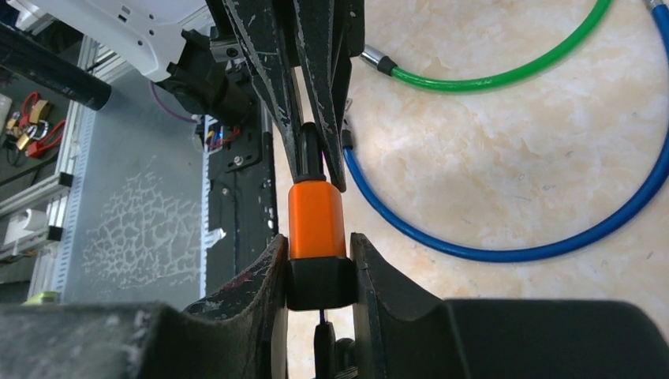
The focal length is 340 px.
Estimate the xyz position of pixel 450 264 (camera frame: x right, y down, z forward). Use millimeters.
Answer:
(117, 73, 344)

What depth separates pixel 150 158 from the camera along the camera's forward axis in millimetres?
624

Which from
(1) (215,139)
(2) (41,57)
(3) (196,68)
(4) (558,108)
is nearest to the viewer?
(4) (558,108)

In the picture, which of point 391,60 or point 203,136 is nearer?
point 391,60

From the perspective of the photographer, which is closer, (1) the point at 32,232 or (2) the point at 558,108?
(2) the point at 558,108

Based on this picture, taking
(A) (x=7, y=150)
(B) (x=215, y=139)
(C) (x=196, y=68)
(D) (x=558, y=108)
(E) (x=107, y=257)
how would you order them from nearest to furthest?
(D) (x=558, y=108) → (C) (x=196, y=68) → (B) (x=215, y=139) → (E) (x=107, y=257) → (A) (x=7, y=150)

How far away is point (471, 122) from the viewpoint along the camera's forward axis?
378 millimetres

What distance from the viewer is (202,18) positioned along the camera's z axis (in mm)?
687

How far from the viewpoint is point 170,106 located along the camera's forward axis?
2.113ft

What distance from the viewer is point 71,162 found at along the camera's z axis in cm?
75.9

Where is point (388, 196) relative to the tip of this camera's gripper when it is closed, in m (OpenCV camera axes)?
(0.066, -0.015, 0.248)

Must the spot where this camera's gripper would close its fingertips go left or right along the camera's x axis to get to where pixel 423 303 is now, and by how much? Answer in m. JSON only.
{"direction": "right", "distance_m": 0.023}

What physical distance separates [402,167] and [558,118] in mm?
163

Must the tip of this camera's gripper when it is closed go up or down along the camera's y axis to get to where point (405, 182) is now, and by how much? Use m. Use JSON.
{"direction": "up", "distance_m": 0.031}

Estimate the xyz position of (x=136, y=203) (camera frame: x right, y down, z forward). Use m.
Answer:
(-0.351, 0.020, 0.601)

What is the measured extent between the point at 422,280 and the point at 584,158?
0.634 ft

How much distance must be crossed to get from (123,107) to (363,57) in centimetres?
56.1

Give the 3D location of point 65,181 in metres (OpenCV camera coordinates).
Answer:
(-0.575, -0.023, 0.721)

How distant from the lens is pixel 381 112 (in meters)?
0.43

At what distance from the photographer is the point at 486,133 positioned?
367 millimetres

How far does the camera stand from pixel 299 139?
0.13 m

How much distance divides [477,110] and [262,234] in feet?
1.01

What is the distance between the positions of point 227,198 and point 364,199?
215mm

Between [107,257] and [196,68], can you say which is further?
[107,257]

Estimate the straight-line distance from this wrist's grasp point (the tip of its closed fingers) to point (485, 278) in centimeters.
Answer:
23.9

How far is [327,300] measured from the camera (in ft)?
0.35

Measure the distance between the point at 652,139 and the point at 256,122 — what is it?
46.1cm
